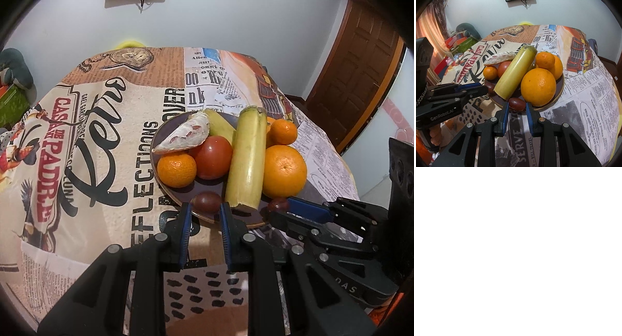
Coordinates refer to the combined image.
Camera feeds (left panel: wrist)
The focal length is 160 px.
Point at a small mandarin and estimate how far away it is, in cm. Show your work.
Pixel: (177, 169)
Opposite edges: (157, 170), (196, 170)
Apparent span = 196 − 157 = 39 px
Actual span ≈ 3.6 cm
Depth = focal length × actual span ÷ apparent span = 160 × 3.6 ÷ 39 = 14.8 cm
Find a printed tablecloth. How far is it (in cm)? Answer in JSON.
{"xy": [103, 155], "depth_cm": 17.7}
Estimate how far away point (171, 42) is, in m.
0.878
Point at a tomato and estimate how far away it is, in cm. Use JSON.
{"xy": [214, 157], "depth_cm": 15.5}
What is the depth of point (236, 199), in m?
0.133
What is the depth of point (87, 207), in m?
0.131
